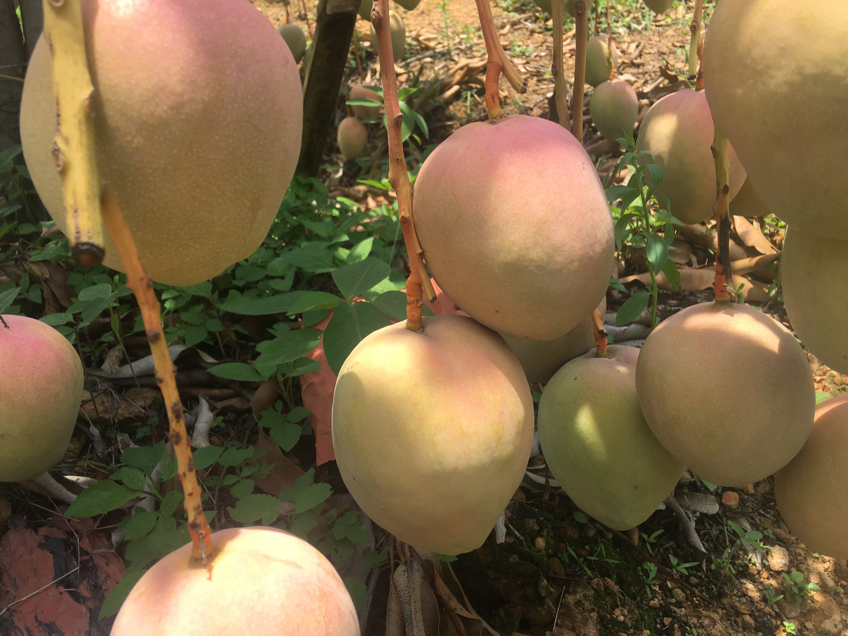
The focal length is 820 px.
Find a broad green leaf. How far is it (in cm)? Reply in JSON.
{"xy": [259, 304], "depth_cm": 59.2}
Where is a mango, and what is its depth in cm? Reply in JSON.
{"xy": [432, 430], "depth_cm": 35.9}
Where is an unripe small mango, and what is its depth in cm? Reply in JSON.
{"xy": [604, 440], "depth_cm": 47.0}
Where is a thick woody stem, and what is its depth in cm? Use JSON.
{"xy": [161, 371], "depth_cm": 28.6}
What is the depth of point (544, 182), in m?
0.37
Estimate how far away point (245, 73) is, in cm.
30.0
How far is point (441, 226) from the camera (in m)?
0.39
